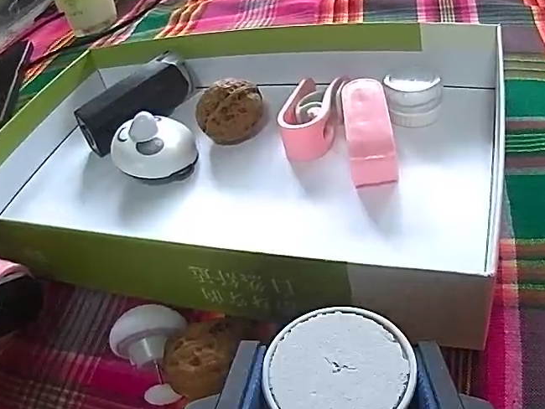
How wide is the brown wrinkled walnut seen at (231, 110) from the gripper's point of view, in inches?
1.2 inches.
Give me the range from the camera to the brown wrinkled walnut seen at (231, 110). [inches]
8.7 inches.
